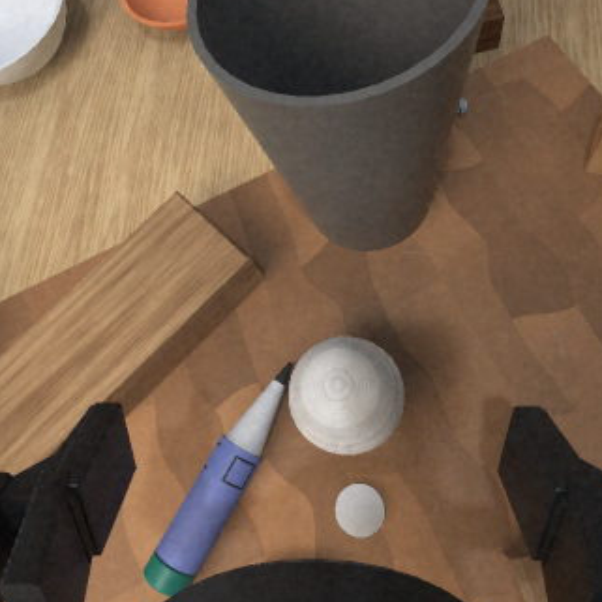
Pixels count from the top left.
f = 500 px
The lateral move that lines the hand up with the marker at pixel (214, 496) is 0.038 m left.
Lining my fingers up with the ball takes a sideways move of 0.010 m right.
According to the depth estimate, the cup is 0.189 m from the camera.
